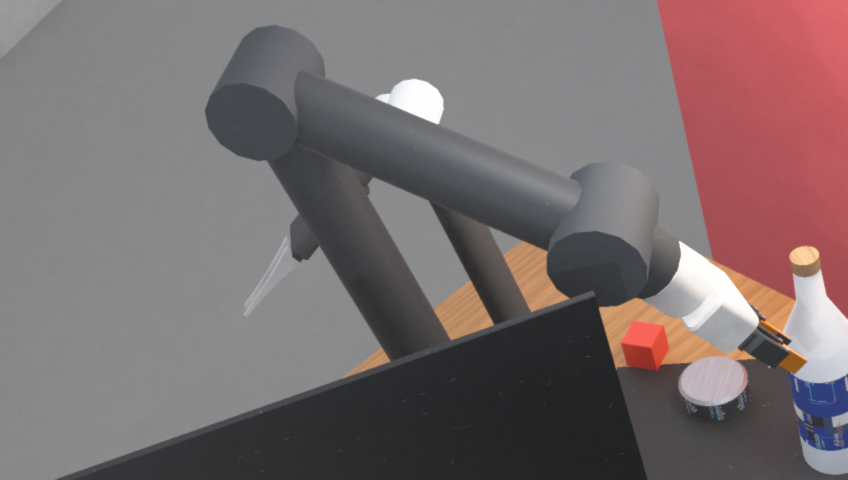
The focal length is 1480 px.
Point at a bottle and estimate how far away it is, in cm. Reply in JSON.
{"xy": [822, 368], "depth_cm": 159.4}
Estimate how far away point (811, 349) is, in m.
1.585
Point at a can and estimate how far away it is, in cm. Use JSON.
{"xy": [714, 388], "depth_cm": 180.5}
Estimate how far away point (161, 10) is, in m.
5.301
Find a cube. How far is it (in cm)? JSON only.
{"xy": [645, 345], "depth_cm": 188.6}
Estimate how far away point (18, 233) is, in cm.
439.9
